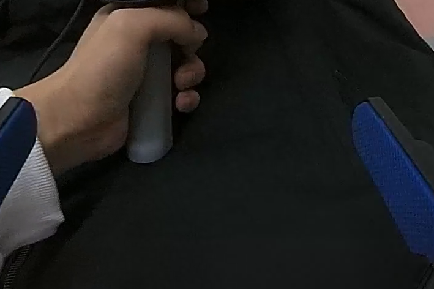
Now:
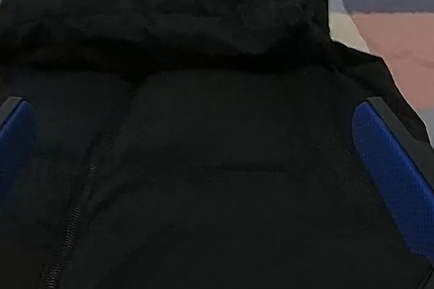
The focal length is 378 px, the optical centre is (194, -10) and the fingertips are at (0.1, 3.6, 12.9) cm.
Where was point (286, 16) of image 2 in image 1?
out of view
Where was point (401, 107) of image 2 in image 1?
[407, 35]
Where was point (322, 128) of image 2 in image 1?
[311, 71]
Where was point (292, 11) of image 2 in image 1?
out of view
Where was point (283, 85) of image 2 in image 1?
[269, 22]
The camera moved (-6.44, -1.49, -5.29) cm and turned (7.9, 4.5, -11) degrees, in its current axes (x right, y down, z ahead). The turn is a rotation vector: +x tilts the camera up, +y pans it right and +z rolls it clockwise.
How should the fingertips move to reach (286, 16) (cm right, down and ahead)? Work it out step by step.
Same point in image 1: out of view, so can't triangulate
Estimated depth ≈ 37.2 cm
Right of the camera ≈ 9.3 cm
Down from the camera ≈ 2.6 cm
From the fingertips = (right, down, depth) - fingertips = (9.3, 2.6, 37.2) - (0.1, 3.6, 12.9) = (9.2, -1.0, 24.3) cm
Between the fingers? no
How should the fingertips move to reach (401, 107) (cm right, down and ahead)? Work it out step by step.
Same point in image 1: (407, 35)
Lens distortion: too large to triangulate
Estimated depth ≈ 28.6 cm
Right of the camera ≈ 18.3 cm
Down from the camera ≈ 10.4 cm
From the fingertips = (right, down, depth) - fingertips = (18.3, 10.4, 28.6) - (0.1, 3.6, 12.9) = (18.2, 6.8, 15.7) cm
Between the fingers? no
